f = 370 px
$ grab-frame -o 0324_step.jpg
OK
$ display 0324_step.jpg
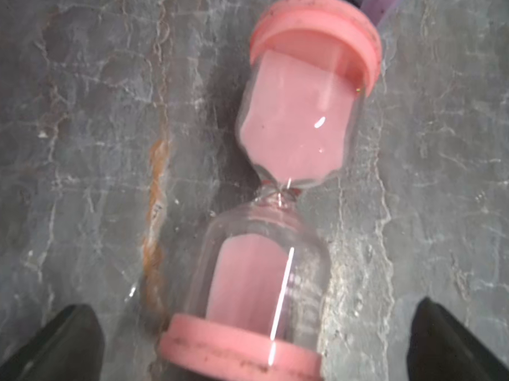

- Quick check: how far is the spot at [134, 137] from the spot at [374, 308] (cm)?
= 10.2
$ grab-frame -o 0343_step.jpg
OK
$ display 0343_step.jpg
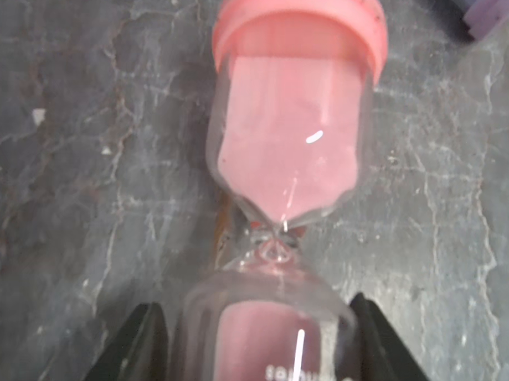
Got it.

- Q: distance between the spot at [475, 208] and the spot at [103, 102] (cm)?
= 13.3
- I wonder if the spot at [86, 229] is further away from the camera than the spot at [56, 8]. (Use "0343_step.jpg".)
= No.
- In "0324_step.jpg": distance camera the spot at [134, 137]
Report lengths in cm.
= 12.9
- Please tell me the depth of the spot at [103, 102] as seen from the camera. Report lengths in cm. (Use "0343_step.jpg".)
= 12.8
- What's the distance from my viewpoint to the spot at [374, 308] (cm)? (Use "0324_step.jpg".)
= 13.4
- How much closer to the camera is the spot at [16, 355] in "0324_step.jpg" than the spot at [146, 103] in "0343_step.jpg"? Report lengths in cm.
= 6.0
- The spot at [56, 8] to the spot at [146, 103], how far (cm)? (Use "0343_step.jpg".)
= 4.7
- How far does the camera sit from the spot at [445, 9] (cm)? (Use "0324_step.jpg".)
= 18.2
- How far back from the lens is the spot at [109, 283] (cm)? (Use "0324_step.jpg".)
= 11.5
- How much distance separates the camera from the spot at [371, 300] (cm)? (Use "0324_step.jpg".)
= 13.4
